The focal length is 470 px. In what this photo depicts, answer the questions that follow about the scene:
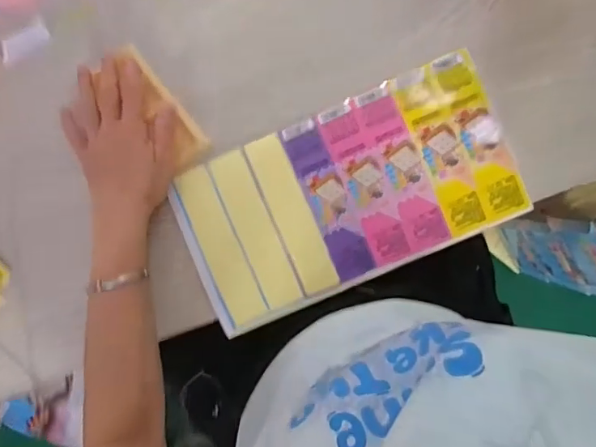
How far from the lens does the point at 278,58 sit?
522 millimetres

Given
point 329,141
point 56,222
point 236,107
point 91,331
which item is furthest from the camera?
point 56,222

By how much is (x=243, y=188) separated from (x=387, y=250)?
0.16m

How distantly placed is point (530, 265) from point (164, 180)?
2.892 feet

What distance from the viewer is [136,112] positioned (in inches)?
18.18

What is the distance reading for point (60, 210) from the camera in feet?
1.93

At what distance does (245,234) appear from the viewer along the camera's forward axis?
0.48m

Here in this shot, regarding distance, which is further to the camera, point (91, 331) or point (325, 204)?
point (325, 204)

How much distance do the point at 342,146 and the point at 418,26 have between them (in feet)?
0.49

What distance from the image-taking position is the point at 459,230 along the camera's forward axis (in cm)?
48.3

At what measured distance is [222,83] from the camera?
0.52 m

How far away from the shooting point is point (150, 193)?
1.476 ft

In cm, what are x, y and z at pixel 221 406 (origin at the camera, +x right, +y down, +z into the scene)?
(-9.4, 22.5, 57.4)

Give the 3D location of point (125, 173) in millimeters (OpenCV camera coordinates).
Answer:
(-166, -48, 445)

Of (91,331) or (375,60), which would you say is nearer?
(91,331)

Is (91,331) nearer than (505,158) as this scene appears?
Yes

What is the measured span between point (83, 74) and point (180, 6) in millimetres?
126

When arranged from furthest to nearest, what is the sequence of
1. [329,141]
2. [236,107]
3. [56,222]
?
[56,222], [236,107], [329,141]

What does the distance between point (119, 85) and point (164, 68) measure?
6.0 centimetres

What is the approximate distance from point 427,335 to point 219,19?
1.267 feet

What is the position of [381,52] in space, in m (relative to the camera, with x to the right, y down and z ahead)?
(0.088, -0.182, 0.504)

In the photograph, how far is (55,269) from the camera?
1.959 ft

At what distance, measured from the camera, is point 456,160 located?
0.48 meters
